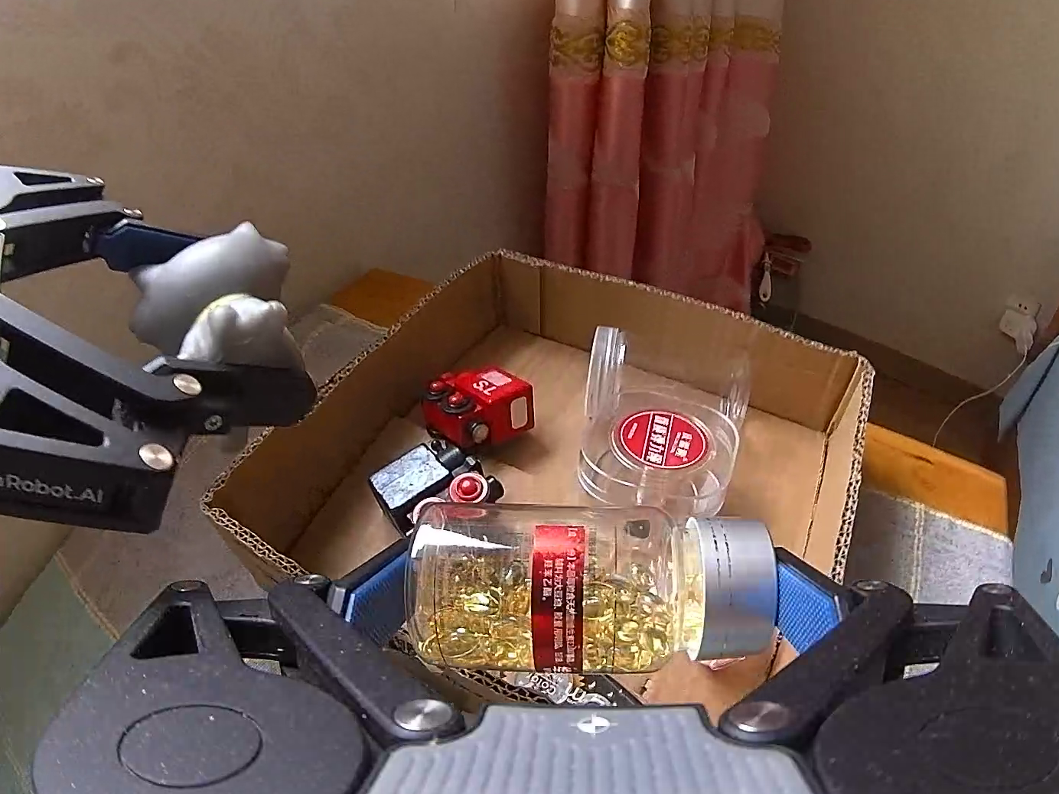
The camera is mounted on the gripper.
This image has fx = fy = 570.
Input: The red toy car is where the cardboard box at (x=295, y=506) has to end up. Which way does it move, left or right?
Output: Right
Input: Given a 1 inch finger opening, is the red toy car narrow enough?
Output: Nope
